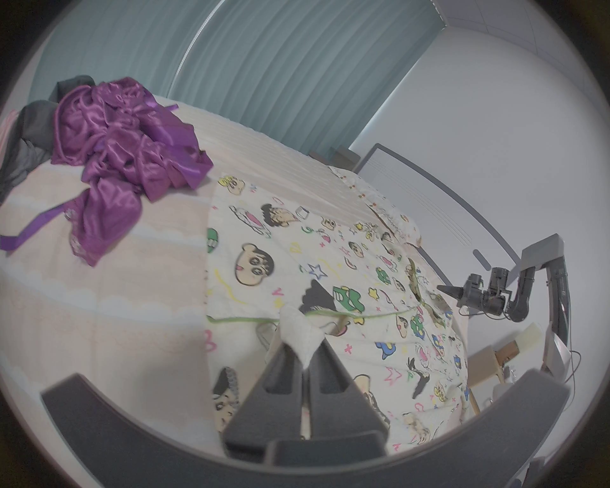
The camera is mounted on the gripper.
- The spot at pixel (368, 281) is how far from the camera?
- 0.27 metres
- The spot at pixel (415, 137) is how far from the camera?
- 1.05 metres
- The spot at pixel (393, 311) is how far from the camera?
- 0.24 metres
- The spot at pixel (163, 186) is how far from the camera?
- 0.14 metres
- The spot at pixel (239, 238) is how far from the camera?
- 0.17 metres
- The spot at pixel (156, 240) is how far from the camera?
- 0.12 metres
